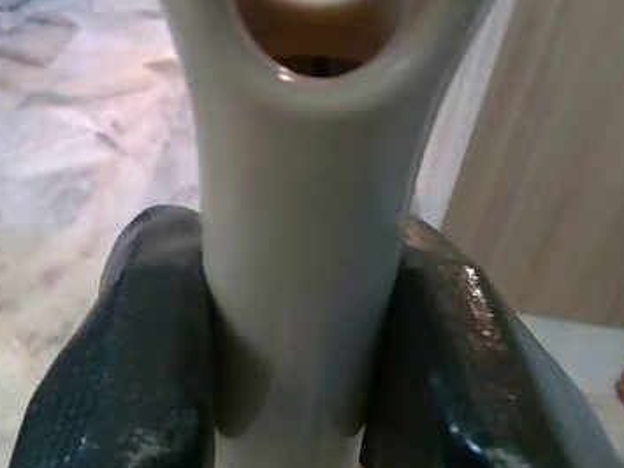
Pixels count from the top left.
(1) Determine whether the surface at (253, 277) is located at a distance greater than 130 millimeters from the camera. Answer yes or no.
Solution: no
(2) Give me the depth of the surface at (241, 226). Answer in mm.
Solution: 67 millimeters
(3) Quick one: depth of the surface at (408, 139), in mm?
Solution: 66 millimeters
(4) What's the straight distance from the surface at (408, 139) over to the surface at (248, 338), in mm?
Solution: 26 millimeters
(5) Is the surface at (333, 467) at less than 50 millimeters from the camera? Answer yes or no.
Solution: no
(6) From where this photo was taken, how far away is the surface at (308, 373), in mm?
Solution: 77 millimeters
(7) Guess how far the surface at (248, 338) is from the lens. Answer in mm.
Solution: 74 millimeters
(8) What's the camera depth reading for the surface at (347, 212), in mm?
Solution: 66 millimeters
